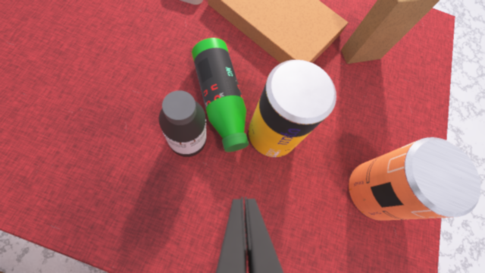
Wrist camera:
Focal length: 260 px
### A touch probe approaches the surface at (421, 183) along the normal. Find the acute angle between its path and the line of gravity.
1 deg

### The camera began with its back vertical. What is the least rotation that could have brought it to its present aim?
69 deg

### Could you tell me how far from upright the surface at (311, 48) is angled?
90 deg

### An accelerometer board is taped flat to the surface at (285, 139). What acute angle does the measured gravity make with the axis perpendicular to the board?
90 deg

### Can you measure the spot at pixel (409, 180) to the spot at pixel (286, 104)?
0.13 m

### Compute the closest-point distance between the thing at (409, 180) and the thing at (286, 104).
0.08 m

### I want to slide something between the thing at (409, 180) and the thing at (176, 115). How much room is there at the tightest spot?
0.19 m

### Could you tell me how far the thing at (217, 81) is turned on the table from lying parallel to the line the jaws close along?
76 deg

